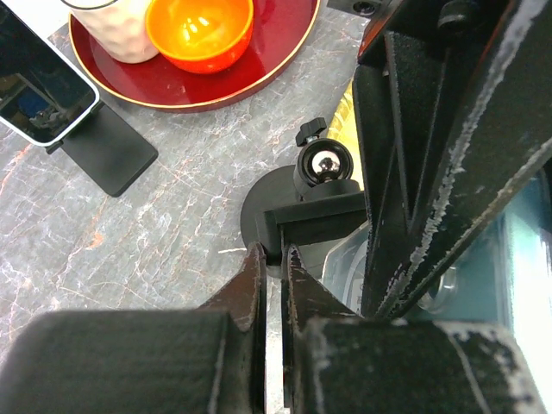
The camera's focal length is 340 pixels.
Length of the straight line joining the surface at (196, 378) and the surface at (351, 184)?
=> About 13.9 centimetres apart.
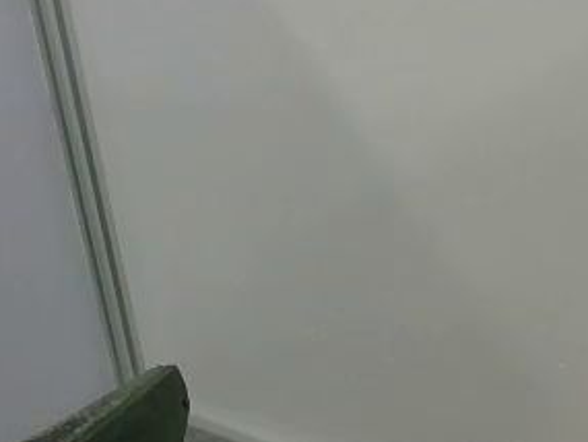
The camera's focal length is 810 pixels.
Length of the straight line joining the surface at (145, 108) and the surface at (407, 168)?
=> About 34.4 centimetres apart.
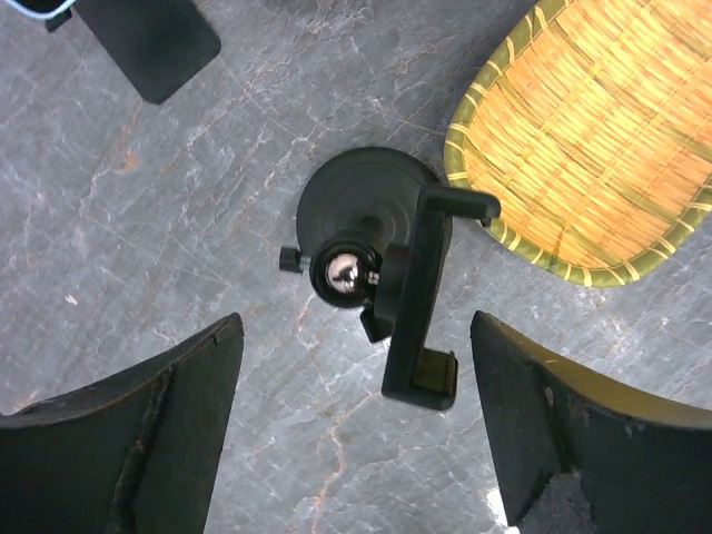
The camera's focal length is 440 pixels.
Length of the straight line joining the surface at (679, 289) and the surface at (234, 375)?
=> About 32.3 centimetres apart.
